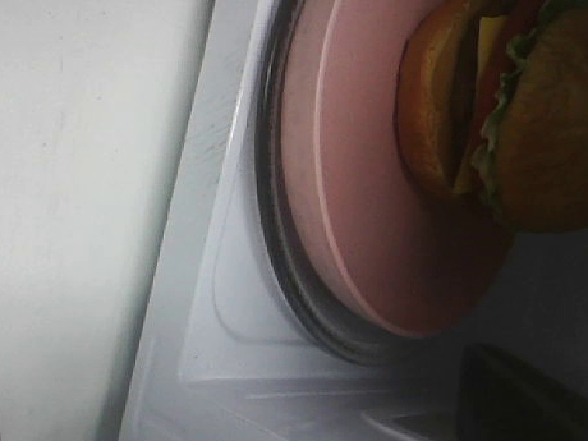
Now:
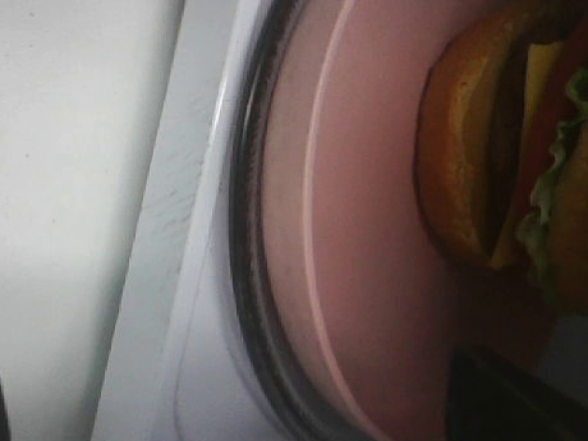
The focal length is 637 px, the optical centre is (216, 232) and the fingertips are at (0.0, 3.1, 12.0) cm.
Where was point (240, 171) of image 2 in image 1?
[264, 113]
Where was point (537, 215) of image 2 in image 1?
[486, 145]
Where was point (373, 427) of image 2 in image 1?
[373, 312]
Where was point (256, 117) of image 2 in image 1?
[276, 68]
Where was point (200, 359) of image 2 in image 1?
[232, 251]
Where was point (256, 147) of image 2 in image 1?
[275, 92]
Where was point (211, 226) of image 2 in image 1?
[241, 150]
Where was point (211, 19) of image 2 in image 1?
out of view
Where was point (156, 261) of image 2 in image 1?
[199, 176]
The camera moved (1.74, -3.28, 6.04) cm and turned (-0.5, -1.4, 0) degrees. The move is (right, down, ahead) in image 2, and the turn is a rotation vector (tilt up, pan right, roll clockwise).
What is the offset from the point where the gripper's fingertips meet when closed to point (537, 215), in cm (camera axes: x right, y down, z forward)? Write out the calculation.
Same point in image 1: (486, 145)
Lens distortion: small
Without the rotation = (486, 145) rotated by (0.5, 1.4, 0) degrees = (505, 138)
Shift in y = 138 - 215 = -77 px
Pixels from centre = 138 - 232 = -94 px
Depth = (focal length * move down - pixels from centre * move ahead) / shift = (637 * (-3.28) - (-94) * 6.04) / (-77) = (-2089.36 - (-567.76)) / (-77) = -1521.6 / (-77) = 19.8 cm
Right of the camera = (x - centre x) * depth / focal length = (537 - 216) * 19.8 / 637 = 10.0 cm
Down from the camera = (y - centre y) * depth / focal length = (215 - 232) * 19.8 / 637 = -0.5 cm
From the fingertips = (right, down, depth) - fingertips = (10.0, -0.5, 19.8) - (0.0, 3.1, 12.0) = (10.0, -3.6, 7.8) cm
Between the fingers? no
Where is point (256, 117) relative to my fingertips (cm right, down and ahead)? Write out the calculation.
Same point in image 1: (276, 68)
Lens distortion: small
Without the rotation = (276, 68) rotated by (0.5, 1.4, 0) degrees = (292, 62)
Shift in y = 62 - 117 = -55 px
Pixels from centre = 62 - 232 = -170 px
Depth = (focal length * move down - pixels from centre * move ahead) / shift = (637 * (-3.28) - (-170) * 6.04) / (-55) = (-2089.36 - (-1026.8)) / (-55) = -1062.56 / (-55) = 19.3 cm
Right of the camera = (x - centre x) * depth / focal length = (256 - 216) * 19.3 / 637 = 1.2 cm
Down from the camera = (y - centre y) * depth / focal length = (117 - 232) * 19.3 / 637 = -3.5 cm
From the fingertips = (right, down, depth) - fingertips = (1.2, -3.5, 19.3) - (0.0, 3.1, 12.0) = (1.2, -6.6, 7.3) cm
Between the fingers? no
